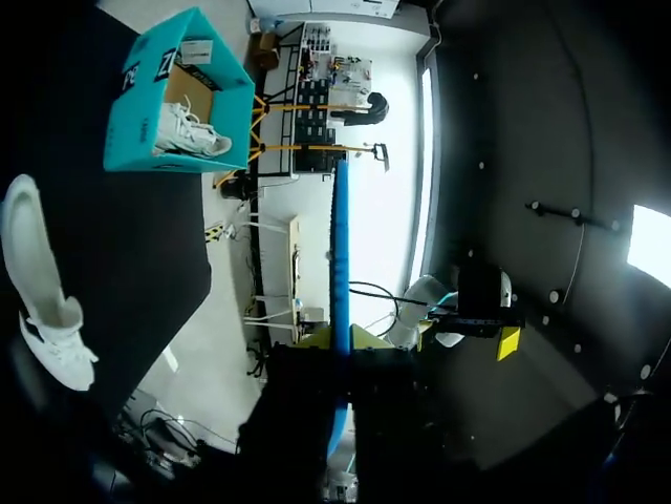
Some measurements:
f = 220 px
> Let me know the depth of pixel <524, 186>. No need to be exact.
1.84 meters.
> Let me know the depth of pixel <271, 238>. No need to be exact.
3.23 meters.
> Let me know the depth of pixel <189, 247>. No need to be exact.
0.52 meters.
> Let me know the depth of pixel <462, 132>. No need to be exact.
2.60 meters.
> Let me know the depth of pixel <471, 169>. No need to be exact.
2.75 meters.
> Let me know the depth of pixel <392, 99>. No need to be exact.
2.75 meters.
